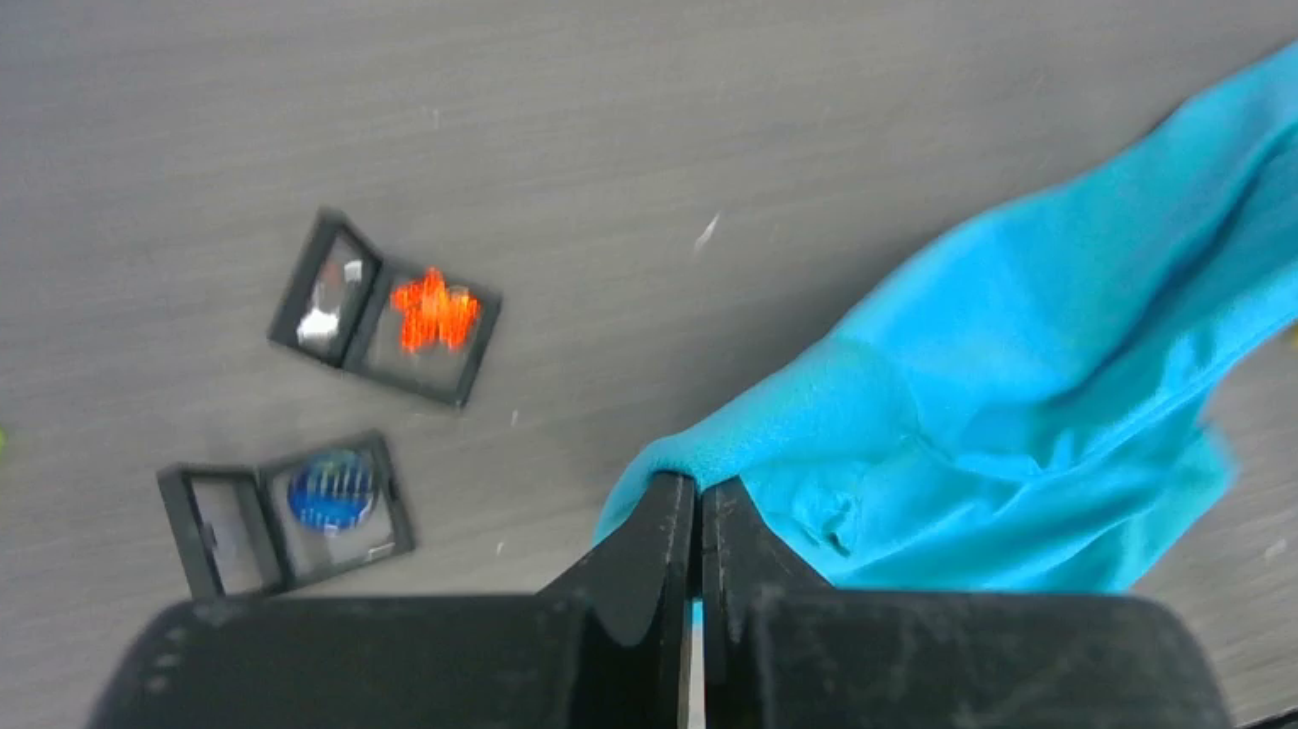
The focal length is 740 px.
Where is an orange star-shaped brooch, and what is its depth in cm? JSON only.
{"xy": [440, 311], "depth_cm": 40.4}
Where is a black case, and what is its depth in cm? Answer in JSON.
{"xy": [275, 543], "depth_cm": 37.9}
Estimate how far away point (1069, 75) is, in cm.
50.0
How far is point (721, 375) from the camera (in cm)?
43.7
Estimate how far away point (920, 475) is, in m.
0.397
